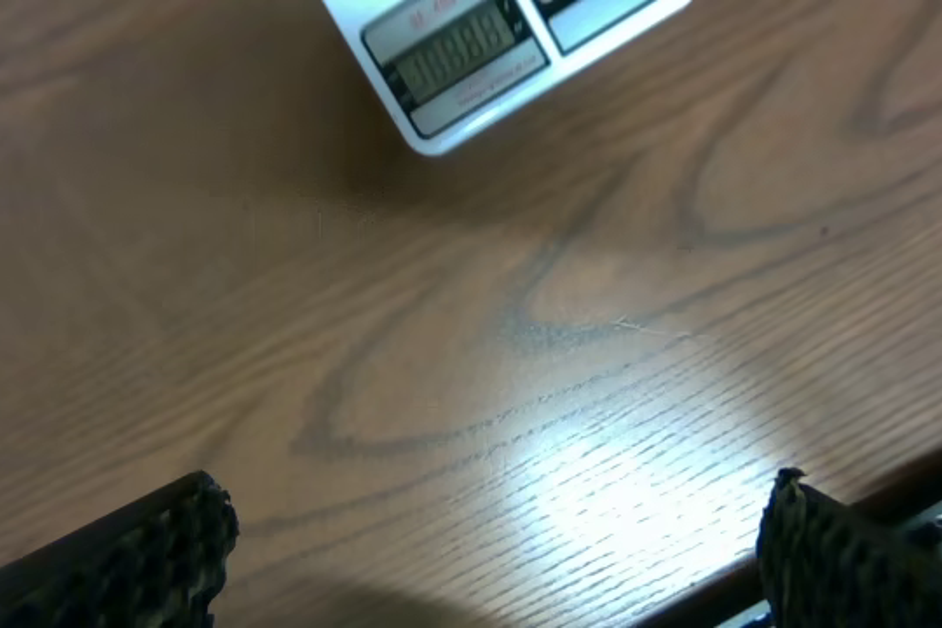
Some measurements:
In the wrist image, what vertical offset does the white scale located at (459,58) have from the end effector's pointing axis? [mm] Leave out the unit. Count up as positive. +64
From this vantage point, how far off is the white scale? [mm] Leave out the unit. 251
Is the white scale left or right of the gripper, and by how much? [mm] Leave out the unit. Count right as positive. -18
